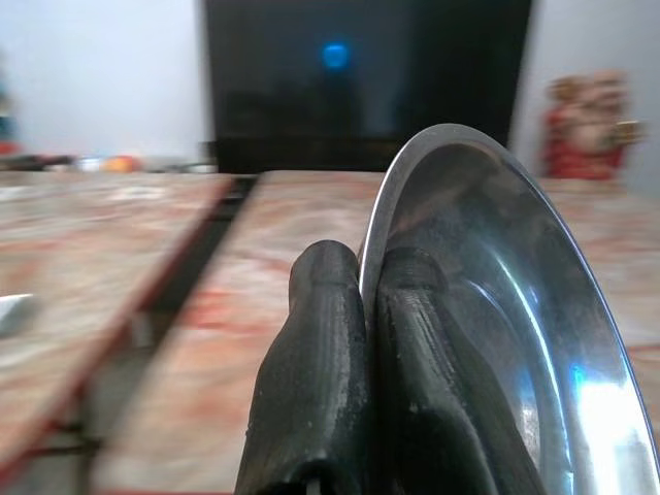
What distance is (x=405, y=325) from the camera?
6.8cm

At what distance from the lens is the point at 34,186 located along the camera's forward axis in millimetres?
881

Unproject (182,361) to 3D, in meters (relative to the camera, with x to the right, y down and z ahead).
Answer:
(-0.125, 0.092, 0.340)

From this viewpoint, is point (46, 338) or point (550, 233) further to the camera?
point (46, 338)

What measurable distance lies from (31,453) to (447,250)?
0.293m

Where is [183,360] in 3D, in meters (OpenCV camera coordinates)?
(-0.125, 0.092, 0.342)

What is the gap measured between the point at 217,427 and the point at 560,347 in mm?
214

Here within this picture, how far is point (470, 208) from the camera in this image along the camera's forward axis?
0.179m

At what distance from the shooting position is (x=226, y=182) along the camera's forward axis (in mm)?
934

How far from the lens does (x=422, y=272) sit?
86 millimetres

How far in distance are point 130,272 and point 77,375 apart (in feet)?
0.634

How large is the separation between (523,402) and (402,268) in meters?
0.131

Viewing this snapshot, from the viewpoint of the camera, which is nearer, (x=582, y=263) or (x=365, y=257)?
(x=365, y=257)

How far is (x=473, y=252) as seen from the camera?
0.603 feet

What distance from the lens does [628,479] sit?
166mm

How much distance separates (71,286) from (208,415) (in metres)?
0.285

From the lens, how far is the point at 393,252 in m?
0.097

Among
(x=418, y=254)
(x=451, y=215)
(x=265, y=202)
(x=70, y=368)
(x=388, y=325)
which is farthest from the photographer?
(x=265, y=202)

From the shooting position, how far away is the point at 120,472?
9.68 inches

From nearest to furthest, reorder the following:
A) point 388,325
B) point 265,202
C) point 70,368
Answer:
point 388,325, point 70,368, point 265,202

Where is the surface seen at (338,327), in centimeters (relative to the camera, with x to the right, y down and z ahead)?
(0.1, 1.3, 6.6)

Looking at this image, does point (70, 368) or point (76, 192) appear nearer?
point (70, 368)

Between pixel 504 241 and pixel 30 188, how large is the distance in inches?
38.92
